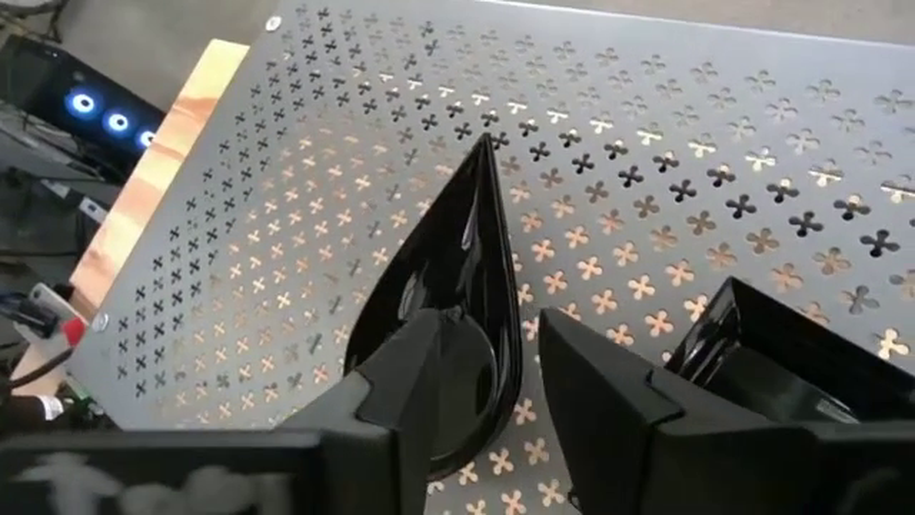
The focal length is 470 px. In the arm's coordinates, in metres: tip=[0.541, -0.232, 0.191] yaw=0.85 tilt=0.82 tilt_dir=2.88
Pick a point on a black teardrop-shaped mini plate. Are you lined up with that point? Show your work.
Black teardrop-shaped mini plate: at (449, 272)
Spot straight below the gripper: (525, 346)
Offset right in the image: about -0.019 m
Offset up in the image: about 0.022 m
Image right, in the arm's axes = (cos(yaw), sin(yaw)) = (cos(0.85), sin(0.85)) = (0.660, 0.751)
Image up, in the arm's axes = (-sin(yaw), cos(yaw)) = (-0.751, 0.660)
Move = offset right * image right + offset up * image up = -0.019 * (0.660, 0.751) + 0.022 * (-0.751, 0.660) = (-0.029, 0.000) m
New position = tip + move = (0.541, -0.232) + (-0.029, 0.000) = (0.512, -0.232) m
Length of the move = sqrt((-0.029)^2 + 0.000^2) = 0.029 m
Lined up (within 0.02 m)? 0.029 >= 0.02, so no
